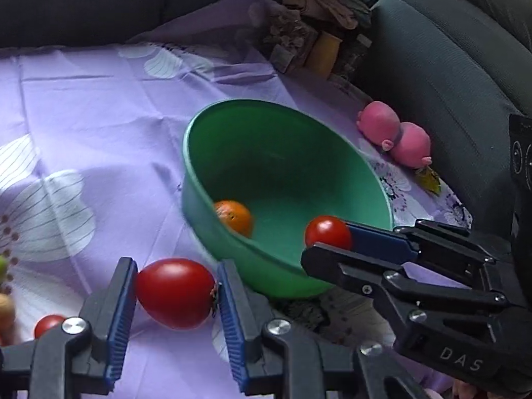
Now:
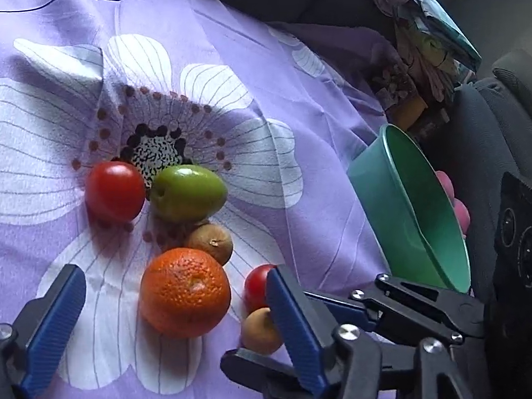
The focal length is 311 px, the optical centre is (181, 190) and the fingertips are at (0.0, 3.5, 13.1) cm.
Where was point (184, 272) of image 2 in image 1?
out of view
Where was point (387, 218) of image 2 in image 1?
[203, 221]
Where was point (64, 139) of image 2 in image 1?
out of view
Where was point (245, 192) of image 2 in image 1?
[33, 254]
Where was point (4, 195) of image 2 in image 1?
out of view
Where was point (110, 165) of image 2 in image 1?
out of view
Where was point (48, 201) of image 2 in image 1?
out of view
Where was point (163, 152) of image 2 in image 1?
out of view
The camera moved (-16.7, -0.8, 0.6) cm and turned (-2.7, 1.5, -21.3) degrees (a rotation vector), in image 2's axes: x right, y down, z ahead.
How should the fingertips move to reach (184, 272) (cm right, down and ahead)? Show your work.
In image 1: out of view, so can't triangulate
Depth by eye ≈ 12.9 cm
Right of the camera = (x − centre x) × depth ÷ focal length = (184 − 181) × 12.9 ÷ 311 = 0.1 cm
Down from the camera = (y − centre y) × depth ÷ focal length = (272 − 190) × 12.9 ÷ 311 = 3.4 cm
From the fingertips = (right, down, depth) − fingertips = (0.1, 3.4, 12.9) − (0.0, 3.5, 13.1) = (0.1, -0.1, -0.2) cm
Between the fingers? yes
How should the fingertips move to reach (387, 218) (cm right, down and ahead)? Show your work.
In image 1: (203, 221)
Lens distortion: too large to triangulate
Depth by eye ≈ 21.3 cm
Right of the camera ≈ 16.9 cm
Down from the camera ≈ 2.4 cm
From the fingertips = (right, down, depth) − fingertips = (16.9, 2.4, 21.3) − (0.0, 3.5, 13.1) = (16.9, -1.1, 8.2) cm
Between the fingers? no
